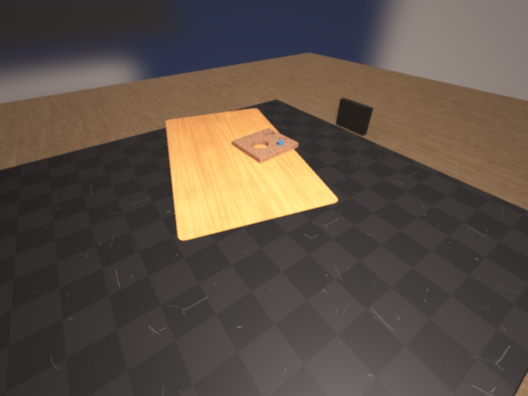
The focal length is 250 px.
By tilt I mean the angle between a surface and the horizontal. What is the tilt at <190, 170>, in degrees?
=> 0°
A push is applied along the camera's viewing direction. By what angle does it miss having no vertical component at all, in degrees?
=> 40°
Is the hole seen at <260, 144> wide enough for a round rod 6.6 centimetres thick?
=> No
